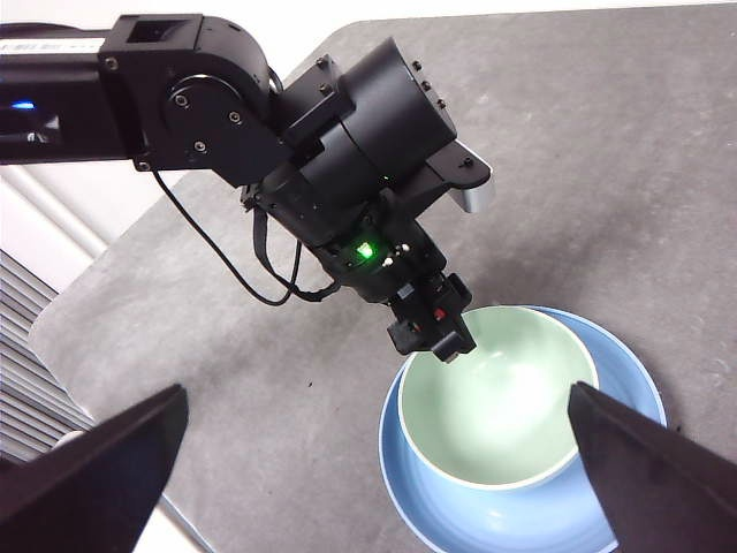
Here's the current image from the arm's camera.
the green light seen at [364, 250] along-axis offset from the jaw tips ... 18 centimeters.
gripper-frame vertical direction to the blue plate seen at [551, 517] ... Down.
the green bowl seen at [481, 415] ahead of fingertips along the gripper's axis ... 23 centimeters.
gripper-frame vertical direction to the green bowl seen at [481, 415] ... Down.
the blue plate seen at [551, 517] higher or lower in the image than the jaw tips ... Lower.
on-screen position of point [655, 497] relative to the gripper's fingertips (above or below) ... Below.
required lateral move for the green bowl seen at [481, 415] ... Right.
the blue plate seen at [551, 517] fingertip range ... 28 centimeters.
